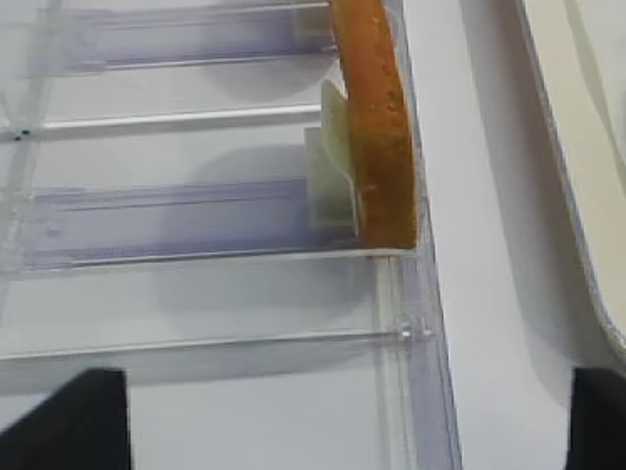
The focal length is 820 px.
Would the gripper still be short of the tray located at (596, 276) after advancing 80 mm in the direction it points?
Yes.

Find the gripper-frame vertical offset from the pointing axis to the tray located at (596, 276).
55 mm down.

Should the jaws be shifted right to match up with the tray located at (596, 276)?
Yes.

